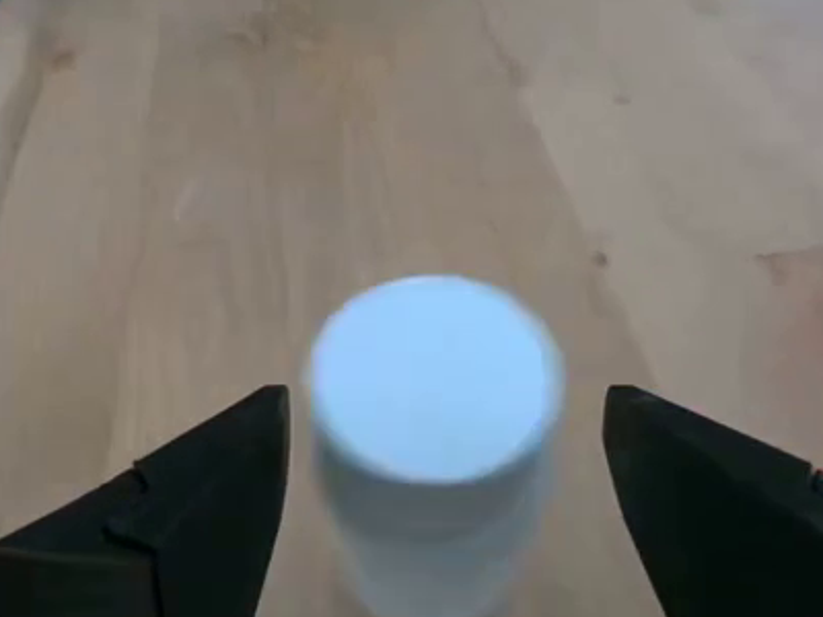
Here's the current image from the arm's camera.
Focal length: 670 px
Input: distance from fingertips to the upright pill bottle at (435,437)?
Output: 0.020 m
